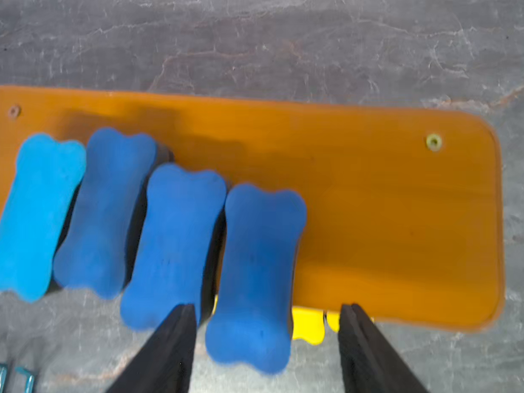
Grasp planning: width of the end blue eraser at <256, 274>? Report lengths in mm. 32 mm
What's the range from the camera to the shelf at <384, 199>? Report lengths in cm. 14 cm
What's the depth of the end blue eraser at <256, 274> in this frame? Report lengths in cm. 12 cm
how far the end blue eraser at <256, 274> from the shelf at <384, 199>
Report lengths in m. 0.07 m
